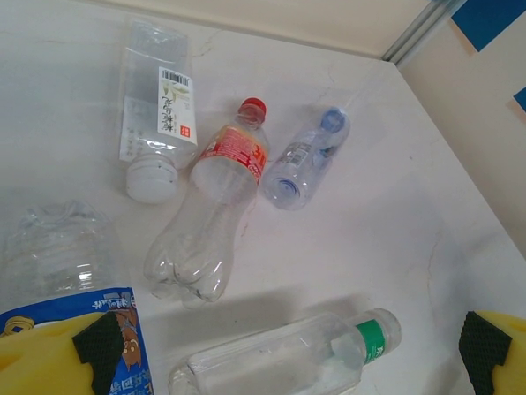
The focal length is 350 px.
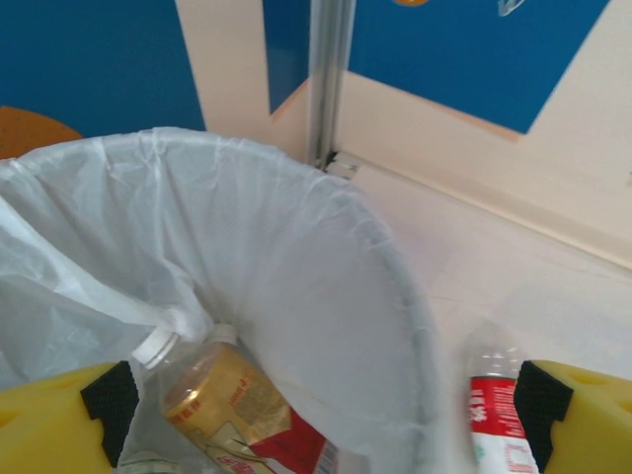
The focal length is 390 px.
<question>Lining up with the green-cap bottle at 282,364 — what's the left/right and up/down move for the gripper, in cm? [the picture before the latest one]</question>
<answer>left: 0.2 centimeters, down: 13.3 centimeters</answer>
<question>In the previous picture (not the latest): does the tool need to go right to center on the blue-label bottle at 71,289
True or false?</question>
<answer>false</answer>
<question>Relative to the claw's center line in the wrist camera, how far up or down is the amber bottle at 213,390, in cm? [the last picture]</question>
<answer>down: 14.7 centimeters</answer>
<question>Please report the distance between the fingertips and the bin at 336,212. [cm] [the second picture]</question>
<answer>13.0 centimeters</answer>
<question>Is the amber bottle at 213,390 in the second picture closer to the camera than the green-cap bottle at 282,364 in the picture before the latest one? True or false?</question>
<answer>false</answer>
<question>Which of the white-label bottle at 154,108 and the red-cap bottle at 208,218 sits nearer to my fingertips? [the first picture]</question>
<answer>the red-cap bottle</answer>
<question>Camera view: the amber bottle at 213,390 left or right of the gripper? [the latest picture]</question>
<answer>left</answer>
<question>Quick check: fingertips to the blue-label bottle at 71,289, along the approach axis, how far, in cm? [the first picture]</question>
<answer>9.5 centimeters</answer>
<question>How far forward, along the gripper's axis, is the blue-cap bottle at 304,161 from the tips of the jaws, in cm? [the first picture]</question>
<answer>27.3 centimeters</answer>
